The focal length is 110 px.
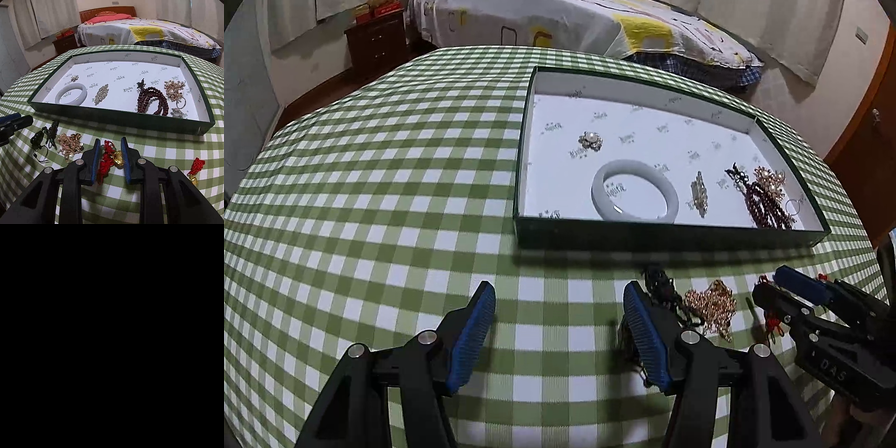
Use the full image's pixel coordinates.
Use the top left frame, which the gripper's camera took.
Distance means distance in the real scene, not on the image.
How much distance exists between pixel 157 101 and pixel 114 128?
3.31 inches

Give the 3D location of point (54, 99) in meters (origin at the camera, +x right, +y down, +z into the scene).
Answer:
(-0.127, -0.029, 0.209)

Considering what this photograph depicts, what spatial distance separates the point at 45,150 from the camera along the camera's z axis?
135 mm

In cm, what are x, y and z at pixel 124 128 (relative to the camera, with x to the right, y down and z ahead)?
(1.8, 2.3, 14.3)

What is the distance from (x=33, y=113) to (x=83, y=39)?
1843 millimetres

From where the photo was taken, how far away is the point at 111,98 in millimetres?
181

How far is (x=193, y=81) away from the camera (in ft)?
0.507

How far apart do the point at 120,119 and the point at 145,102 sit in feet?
0.177

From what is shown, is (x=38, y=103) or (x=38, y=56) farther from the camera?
(x=38, y=56)

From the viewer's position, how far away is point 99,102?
17.9 cm

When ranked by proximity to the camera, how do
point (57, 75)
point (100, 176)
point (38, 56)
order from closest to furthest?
point (100, 176)
point (57, 75)
point (38, 56)

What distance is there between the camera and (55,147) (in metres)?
0.137

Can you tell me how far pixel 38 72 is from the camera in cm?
36.8

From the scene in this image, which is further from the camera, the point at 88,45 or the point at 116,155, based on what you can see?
the point at 88,45

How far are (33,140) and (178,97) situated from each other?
0.828 ft

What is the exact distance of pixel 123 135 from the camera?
0.136 meters

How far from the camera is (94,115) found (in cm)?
13.9
